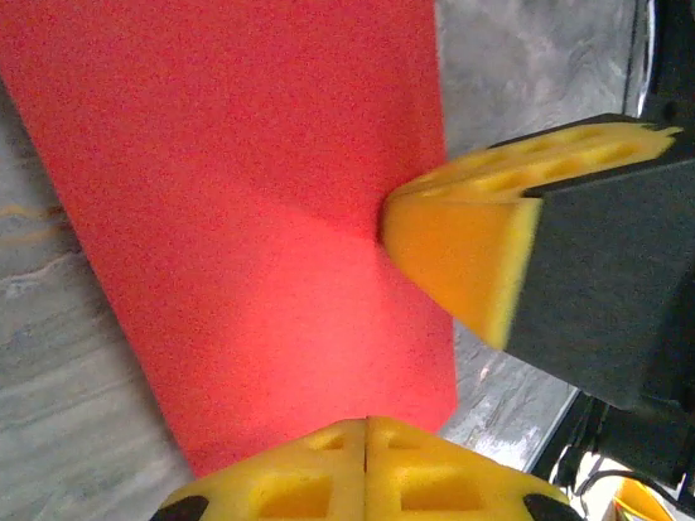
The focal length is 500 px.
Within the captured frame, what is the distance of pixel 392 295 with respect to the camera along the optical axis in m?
0.138

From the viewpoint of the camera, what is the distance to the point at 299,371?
0.117 m

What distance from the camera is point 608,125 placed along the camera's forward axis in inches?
4.81

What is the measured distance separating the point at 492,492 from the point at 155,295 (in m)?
0.060

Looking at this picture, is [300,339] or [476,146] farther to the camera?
[476,146]

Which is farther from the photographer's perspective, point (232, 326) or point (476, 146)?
point (476, 146)

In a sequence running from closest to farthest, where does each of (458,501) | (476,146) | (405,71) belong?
(458,501), (405,71), (476,146)

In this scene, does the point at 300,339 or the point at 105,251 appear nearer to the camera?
the point at 105,251

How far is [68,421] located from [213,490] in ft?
0.098

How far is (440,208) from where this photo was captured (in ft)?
0.354

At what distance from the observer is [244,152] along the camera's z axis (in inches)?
3.56

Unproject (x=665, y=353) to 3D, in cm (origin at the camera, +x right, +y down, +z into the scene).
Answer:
(7.0, 2.1, 10.7)

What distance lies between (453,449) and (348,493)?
0.020 m

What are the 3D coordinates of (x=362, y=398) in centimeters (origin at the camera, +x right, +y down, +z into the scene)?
(0.4, 3.9, 13.9)

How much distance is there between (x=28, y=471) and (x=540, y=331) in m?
0.096

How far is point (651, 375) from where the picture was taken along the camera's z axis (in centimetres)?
11.0

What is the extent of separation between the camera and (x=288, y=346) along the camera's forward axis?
0.366 feet

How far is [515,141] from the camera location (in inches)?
5.20

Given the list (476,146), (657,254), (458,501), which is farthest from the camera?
(476,146)

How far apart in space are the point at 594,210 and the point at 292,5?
0.068 meters

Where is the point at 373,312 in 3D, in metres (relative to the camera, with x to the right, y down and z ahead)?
(0.007, 0.014, 0.133)

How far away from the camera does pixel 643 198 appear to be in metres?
0.091

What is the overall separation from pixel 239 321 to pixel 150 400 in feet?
0.070
